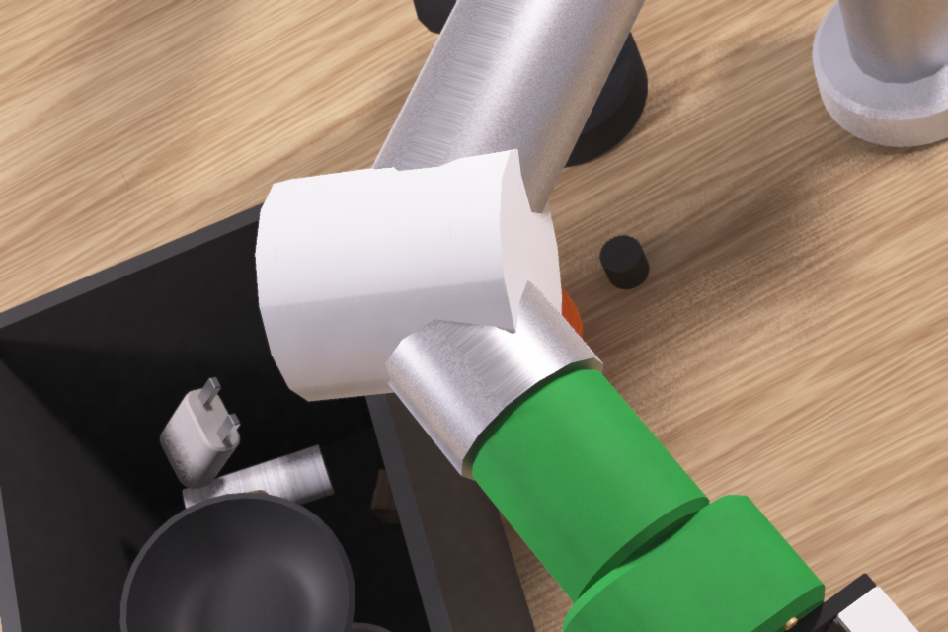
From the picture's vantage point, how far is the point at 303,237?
67.3 centimetres

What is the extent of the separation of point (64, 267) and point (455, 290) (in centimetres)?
67.1

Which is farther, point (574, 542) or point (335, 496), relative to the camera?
point (335, 496)

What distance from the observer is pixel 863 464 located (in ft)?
3.410

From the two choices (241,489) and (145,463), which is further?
(145,463)

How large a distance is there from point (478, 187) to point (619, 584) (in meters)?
0.142

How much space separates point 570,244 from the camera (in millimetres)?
1164

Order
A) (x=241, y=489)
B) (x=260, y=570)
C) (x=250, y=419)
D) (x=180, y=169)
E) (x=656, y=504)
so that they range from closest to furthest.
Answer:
(x=656, y=504), (x=260, y=570), (x=241, y=489), (x=250, y=419), (x=180, y=169)

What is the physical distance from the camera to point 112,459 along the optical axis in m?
1.094

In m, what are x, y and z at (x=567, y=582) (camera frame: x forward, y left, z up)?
(0.644, -0.031, -0.088)

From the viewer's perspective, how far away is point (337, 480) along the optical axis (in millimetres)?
1128

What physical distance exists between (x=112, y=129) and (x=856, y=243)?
51.6 centimetres

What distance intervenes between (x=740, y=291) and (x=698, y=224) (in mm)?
54

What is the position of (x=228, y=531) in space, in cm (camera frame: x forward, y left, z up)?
(93.3, 11.7, -10.3)

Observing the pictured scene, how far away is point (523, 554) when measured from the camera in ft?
3.520

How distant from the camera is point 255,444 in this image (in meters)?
1.121

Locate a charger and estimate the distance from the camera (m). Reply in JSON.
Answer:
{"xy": [200, 436], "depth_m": 0.971}

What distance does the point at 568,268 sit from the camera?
1.156 meters
